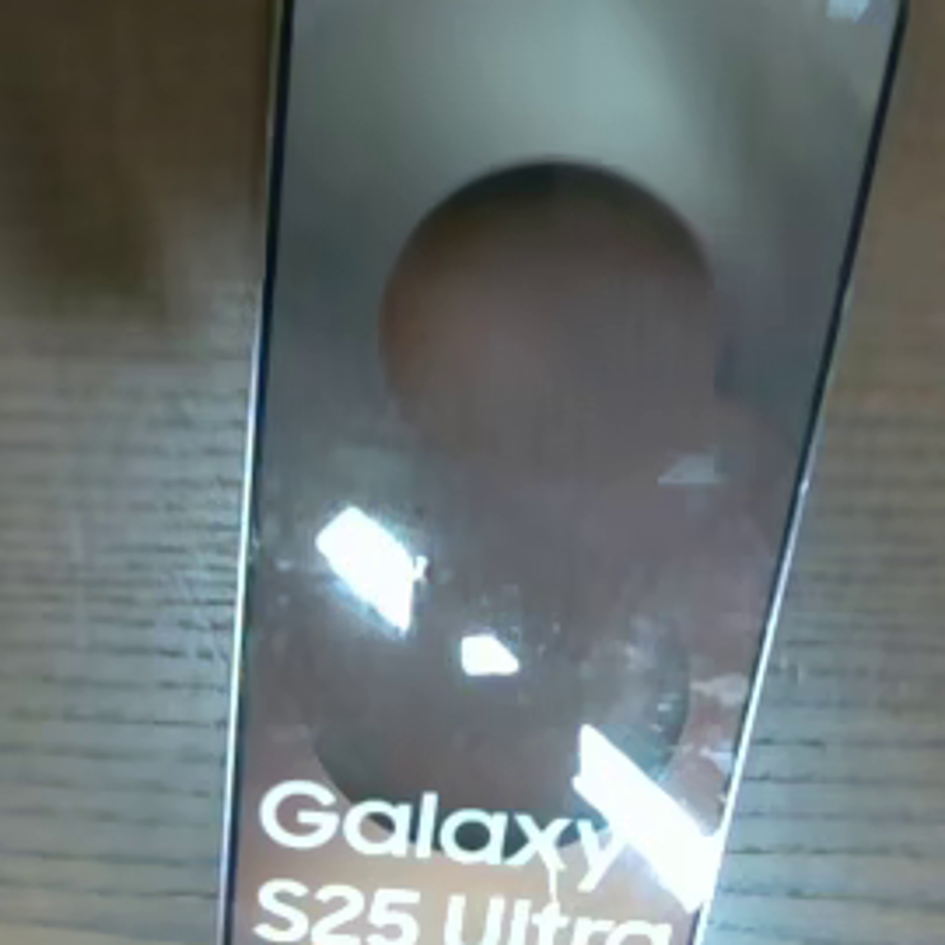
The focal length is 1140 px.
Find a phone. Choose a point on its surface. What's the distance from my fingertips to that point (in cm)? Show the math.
Where the fingertips would meet: at (489, 862), depth ≈ 9.5 cm
Phone: at (579, 85), depth ≈ 14.0 cm
Ahead = object depth - fingertip depth = 14.0 - 9.5 = 4.5 cm
Right of the fingertips ≈ 1.1 cm
Down from the fingertips ≈ -8.0 cm
Straight-line distance = sqrt(ahead^2 + right^2 + down^2) = sqrt(4.5^2 + 1.1^2 + (-8.0)^2) = 9.2 cm
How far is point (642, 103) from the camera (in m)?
0.141
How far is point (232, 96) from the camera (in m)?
0.146
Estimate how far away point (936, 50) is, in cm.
15.1
